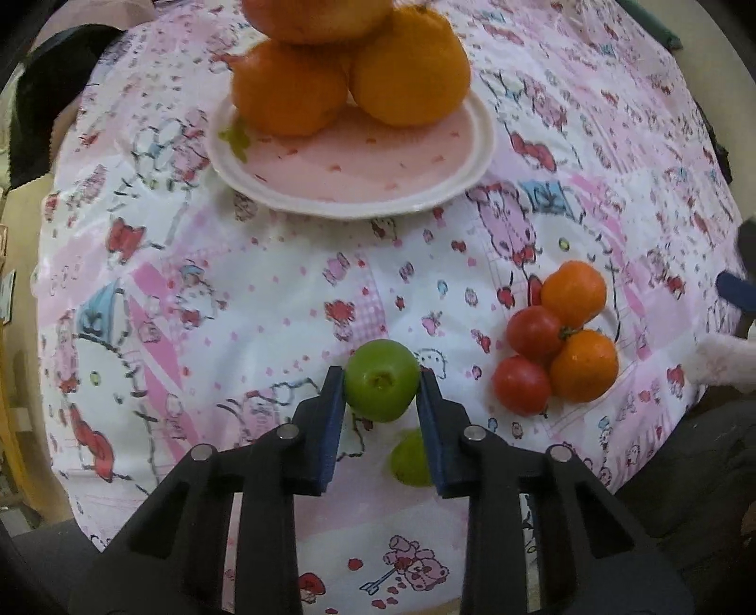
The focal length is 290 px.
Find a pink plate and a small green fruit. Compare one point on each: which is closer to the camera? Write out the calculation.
Pink plate: at (359, 189), depth ~ 16.8 cm
Small green fruit: at (382, 380), depth ~ 10.6 cm
Comparison: 10.6 < 16.8
Answer: small green fruit
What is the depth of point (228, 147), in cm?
14.8
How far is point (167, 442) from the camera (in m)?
0.118
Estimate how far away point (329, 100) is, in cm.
14.1
